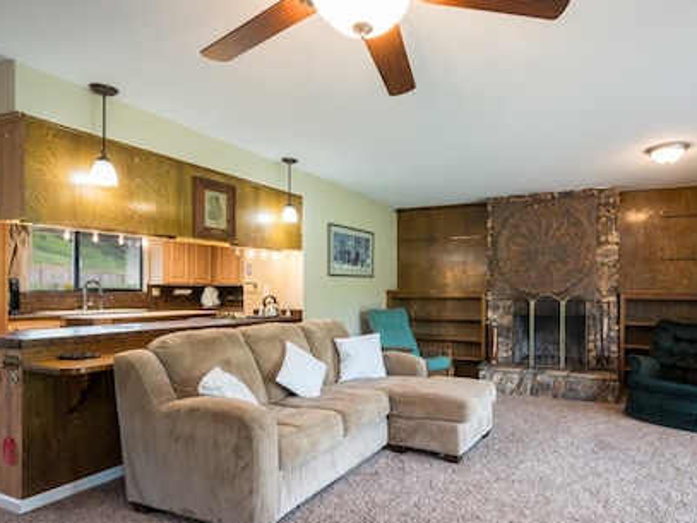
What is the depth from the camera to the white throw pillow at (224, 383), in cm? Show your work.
Edges: (196, 389), (258, 400)
Physical size parallel to the image plane ≈ 35.3 cm
Apparent size = √((258 − 196)² + (400 − 389)²) = 63 px
Focal length ≈ 450 px
Depth = focal length × physical size ÷ apparent size = 450 × 35.3 ÷ 63 = 252.1 cm
